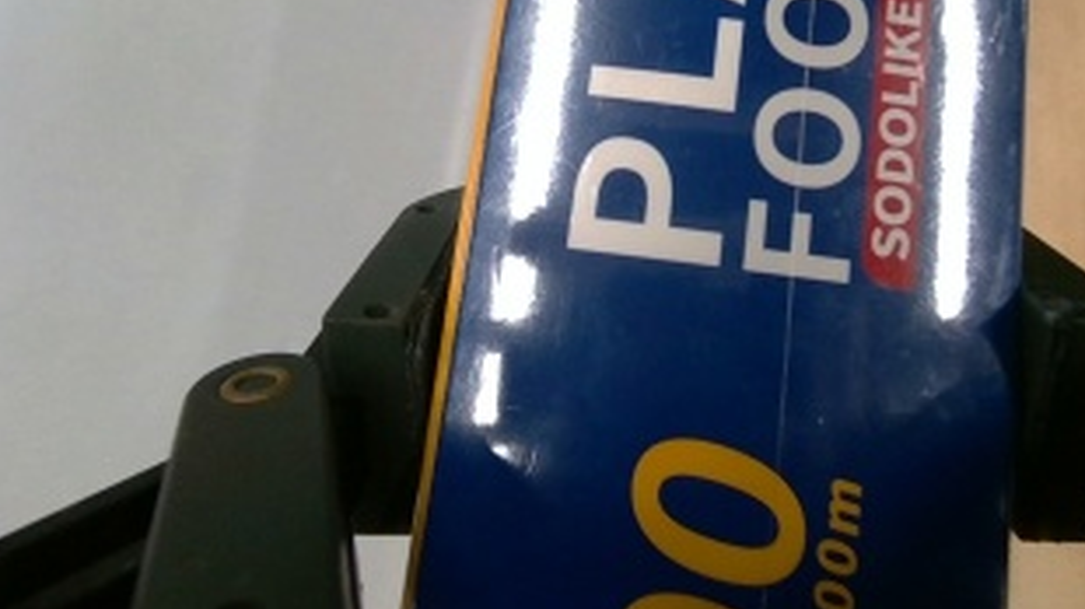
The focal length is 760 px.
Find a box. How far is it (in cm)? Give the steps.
Location: (715, 456)
Opposite edges: (463, 222), (1015, 240)
Span in the image = √((1015 - 463)² + (240 - 222)²) = 552 px
Real span ≈ 5.3 cm
Depth = focal length · real span / span in the image = 760 · 5.3 / 552 = 7.3 cm
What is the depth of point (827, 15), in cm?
7.5
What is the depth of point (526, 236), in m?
0.075
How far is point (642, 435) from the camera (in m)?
0.071
